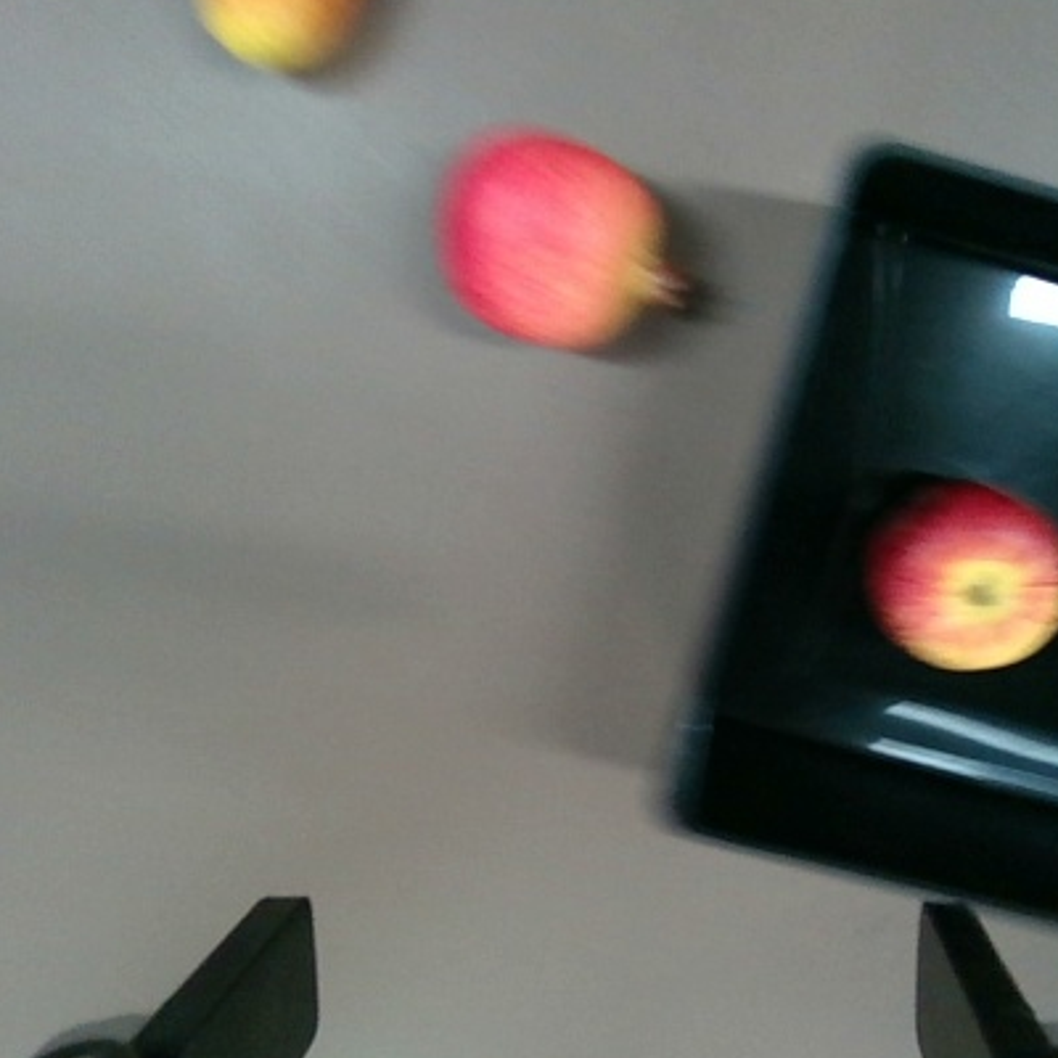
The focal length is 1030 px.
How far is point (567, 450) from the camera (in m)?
0.437
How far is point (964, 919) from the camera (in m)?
0.144
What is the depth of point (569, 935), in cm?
49.6
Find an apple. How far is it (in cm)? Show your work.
Pixel: (969, 564)
Edge pixels: (970, 482), (970, 670)
Apparent size = 670 − 482 = 188 px
Actual size ≈ 7.1 cm
Distance from the camera = focal length × actual size ÷ apparent size = 1030 × 7.1 ÷ 188 = 38.9 cm
